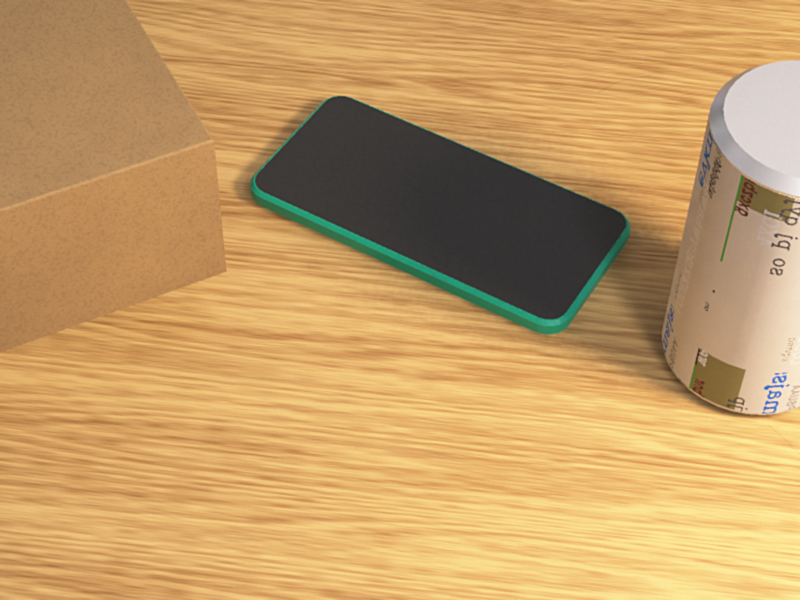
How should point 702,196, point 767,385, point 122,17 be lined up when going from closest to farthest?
1. point 702,196
2. point 767,385
3. point 122,17

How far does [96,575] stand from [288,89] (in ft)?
0.83

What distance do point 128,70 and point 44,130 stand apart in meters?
0.04

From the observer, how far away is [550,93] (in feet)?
2.37

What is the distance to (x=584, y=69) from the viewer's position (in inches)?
28.87

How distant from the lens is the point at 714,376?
23.44 inches

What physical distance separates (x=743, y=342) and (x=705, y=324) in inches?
0.59

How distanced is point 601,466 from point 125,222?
0.20m

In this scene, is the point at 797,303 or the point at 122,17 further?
the point at 122,17

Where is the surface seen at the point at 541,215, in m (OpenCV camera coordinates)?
(0.057, -0.034, 0.662)

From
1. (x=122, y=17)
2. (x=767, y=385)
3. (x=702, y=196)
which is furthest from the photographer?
(x=122, y=17)

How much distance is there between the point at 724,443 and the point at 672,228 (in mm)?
109

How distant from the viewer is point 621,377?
619 mm

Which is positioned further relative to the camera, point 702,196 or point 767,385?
point 767,385

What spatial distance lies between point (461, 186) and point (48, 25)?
0.580 ft

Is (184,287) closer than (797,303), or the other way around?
(797,303)

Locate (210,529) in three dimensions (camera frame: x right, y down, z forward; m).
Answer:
(-0.066, 0.080, 0.571)

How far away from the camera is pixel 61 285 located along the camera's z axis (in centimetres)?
61.1

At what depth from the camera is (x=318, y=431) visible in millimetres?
600

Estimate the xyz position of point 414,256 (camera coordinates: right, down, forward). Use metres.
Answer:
(0.006, -0.017, 0.646)

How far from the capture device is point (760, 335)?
570 millimetres

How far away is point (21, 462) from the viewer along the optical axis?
23.18 inches

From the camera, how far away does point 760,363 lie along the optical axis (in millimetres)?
581
